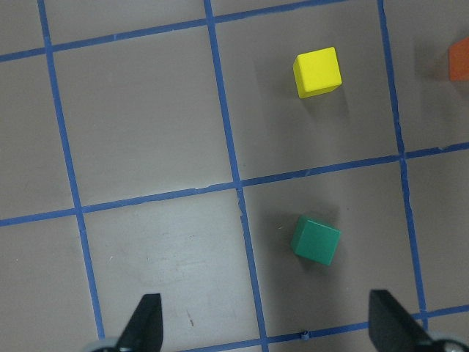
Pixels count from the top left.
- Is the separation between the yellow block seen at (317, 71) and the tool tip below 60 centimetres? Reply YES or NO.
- YES
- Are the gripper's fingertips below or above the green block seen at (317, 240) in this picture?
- below
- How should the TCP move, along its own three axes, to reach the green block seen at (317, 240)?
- right: 9.2 centimetres / down: 5.7 centimetres / forward: 28.3 centimetres
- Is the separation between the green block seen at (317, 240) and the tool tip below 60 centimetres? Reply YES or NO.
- YES
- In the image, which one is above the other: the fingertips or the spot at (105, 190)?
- the spot at (105, 190)
